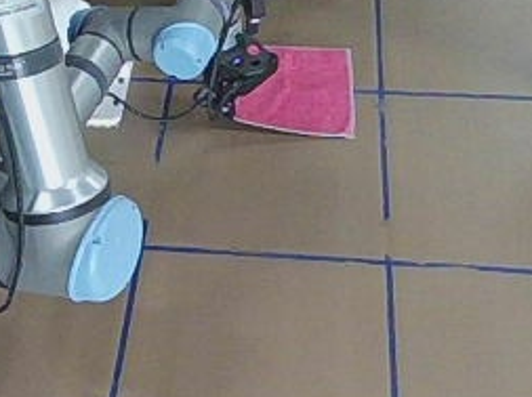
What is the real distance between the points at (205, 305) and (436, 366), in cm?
35.5
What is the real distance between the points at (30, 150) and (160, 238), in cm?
51.2
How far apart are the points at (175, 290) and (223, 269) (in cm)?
8.5
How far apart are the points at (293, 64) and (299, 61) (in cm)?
1.5
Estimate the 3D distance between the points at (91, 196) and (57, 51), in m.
0.146
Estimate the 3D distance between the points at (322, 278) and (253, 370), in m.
0.196
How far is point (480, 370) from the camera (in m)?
1.124
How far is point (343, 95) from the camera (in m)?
1.451
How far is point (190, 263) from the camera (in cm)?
123.2
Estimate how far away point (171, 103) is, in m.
1.445
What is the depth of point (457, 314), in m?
1.179
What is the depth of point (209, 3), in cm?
107.3
